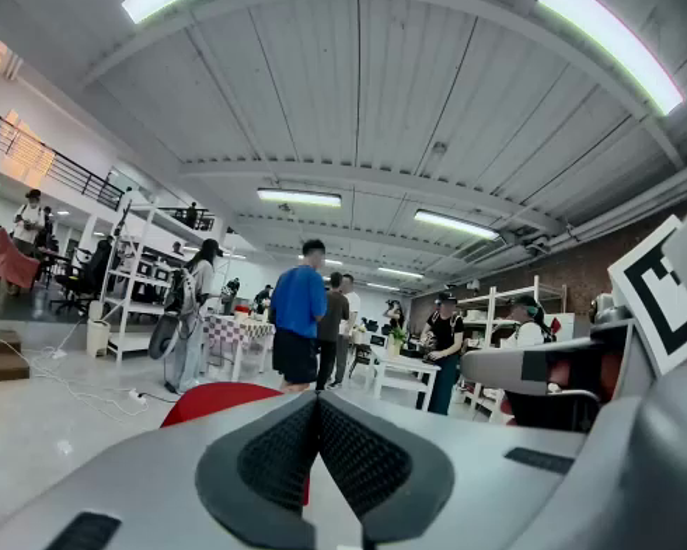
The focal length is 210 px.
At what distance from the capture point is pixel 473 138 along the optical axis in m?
1.725

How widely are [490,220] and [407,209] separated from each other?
127.6cm

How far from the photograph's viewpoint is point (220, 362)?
2.598 m

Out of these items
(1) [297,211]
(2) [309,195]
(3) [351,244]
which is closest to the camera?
(2) [309,195]

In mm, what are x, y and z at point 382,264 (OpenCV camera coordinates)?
(984, -272, 5400)

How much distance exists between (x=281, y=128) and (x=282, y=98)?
1.258 ft

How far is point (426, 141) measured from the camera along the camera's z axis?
1.910 m

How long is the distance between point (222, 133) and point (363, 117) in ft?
5.337

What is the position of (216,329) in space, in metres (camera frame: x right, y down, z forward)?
(-1.479, 0.622, 2.144)

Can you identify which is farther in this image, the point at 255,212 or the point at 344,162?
the point at 255,212

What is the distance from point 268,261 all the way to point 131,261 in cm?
356.5

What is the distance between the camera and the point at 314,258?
1694 mm

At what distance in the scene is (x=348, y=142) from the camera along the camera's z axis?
6.922 ft

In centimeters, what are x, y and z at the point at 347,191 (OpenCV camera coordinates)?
(6.7, -123.1, 304.2)

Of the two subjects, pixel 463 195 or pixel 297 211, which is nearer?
pixel 463 195

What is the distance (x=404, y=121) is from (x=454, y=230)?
91.87 inches

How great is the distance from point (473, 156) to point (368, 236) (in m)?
2.546

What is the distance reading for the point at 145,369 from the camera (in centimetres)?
154.3

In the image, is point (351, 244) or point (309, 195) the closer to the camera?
point (309, 195)

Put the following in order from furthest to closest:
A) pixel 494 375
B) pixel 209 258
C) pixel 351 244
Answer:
pixel 351 244
pixel 209 258
pixel 494 375

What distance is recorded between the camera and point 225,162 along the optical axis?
2505 millimetres

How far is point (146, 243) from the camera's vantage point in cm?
178.7

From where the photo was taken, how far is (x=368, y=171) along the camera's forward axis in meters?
2.447
